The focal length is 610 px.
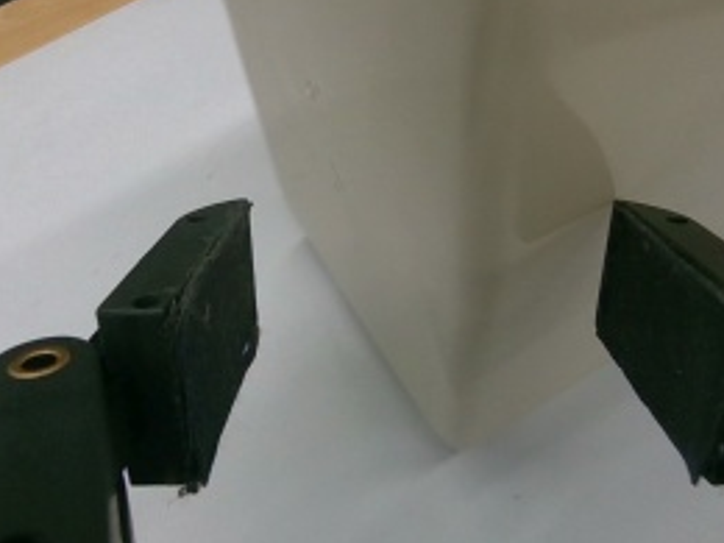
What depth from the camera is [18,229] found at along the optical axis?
10.60 inches

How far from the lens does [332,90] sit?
0.14m

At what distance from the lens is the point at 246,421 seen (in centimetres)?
21.2

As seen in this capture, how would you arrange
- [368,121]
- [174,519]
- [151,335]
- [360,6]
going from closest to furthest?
[151,335]
[360,6]
[368,121]
[174,519]

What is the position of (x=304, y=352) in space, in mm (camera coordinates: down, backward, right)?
(30, -224, -21)

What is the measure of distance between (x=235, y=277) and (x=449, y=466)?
0.13 m

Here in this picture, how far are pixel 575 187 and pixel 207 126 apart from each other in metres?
0.23

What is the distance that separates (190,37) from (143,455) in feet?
1.01

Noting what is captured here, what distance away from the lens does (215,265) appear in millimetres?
88

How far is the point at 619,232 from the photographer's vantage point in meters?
0.10

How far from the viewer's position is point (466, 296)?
0.14 meters

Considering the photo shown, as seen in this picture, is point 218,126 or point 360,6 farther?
point 218,126

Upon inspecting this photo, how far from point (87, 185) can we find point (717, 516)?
27.9 cm

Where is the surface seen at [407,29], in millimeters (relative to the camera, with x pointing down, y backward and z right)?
(-37, -90, 7)

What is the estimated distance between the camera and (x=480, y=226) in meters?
0.12

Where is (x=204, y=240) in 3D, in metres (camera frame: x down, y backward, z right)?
(-0.005, -0.092, -0.024)

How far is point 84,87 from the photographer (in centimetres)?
32.0

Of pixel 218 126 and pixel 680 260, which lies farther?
pixel 218 126

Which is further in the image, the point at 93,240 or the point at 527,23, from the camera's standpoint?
the point at 93,240

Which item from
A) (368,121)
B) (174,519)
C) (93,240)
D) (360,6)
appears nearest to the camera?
(360,6)

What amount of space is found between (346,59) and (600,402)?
0.15 metres

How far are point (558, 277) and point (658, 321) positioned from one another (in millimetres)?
49

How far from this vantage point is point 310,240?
0.813 feet
